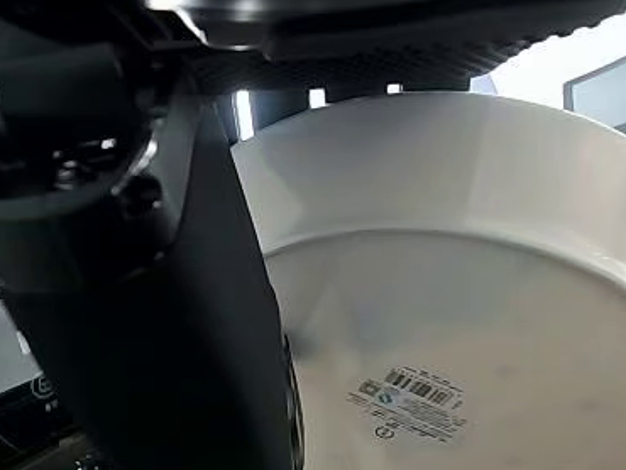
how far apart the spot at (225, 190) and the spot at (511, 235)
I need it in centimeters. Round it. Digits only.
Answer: 5
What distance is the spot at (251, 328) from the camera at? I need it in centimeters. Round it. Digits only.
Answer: 7
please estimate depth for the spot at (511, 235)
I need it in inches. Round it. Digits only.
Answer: 3
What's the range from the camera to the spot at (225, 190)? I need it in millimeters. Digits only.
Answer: 64
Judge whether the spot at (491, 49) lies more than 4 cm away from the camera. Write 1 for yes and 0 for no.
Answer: 1
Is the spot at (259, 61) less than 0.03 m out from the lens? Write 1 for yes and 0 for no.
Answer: 0
